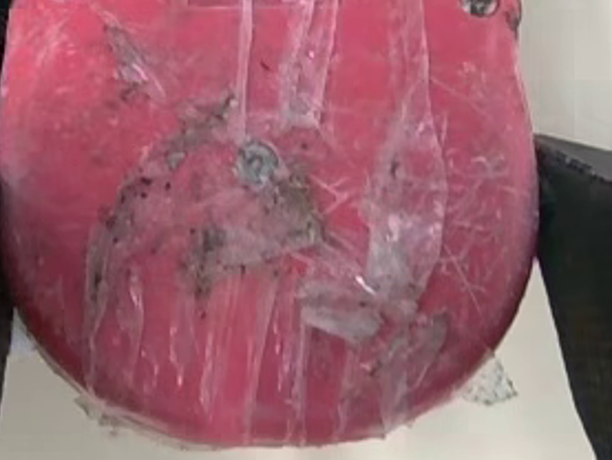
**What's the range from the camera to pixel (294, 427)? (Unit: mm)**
The camera is 89 millimeters from pixel (294, 427).

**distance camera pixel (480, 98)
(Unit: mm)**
It's 93 millimeters away.

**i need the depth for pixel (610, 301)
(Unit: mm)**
The camera is 85 millimeters from pixel (610, 301).

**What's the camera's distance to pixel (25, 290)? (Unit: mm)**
I'd say 89 millimeters.

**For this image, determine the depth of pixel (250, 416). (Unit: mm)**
The camera is 88 millimeters from pixel (250, 416).

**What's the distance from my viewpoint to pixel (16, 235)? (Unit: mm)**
It's about 88 millimeters away.

